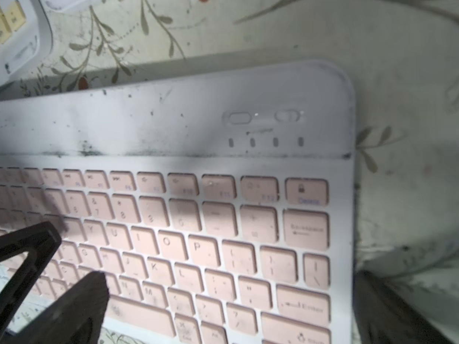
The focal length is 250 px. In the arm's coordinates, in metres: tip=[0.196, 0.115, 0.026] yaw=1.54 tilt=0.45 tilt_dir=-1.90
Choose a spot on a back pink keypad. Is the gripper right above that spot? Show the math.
Back pink keypad: at (208, 248)
Going straight down, the gripper lands at: (241, 270)
Offset right in the image: about -0.014 m
Offset up in the image: about 0.007 m
Image right, in the arm's axes = (cos(yaw), sin(yaw)) = (cos(1.54), sin(1.54)) = (0.031, 1.000)
Image up, in the arm's axes = (-sin(yaw), cos(yaw)) = (-1.000, 0.031)
Move = offset right * image right + offset up * image up = -0.014 * (0.031, 1.000) + 0.007 * (-1.000, 0.031) = (-0.007, -0.014) m
Target = tip + move = (0.196, 0.115) + (-0.007, -0.014) = (0.189, 0.101) m
Distance to move = sqrt((-0.007)^2 + (-0.014)^2) = 0.016 m
Lined up (within 0.02 m)? 0.016 < 0.02, so yes
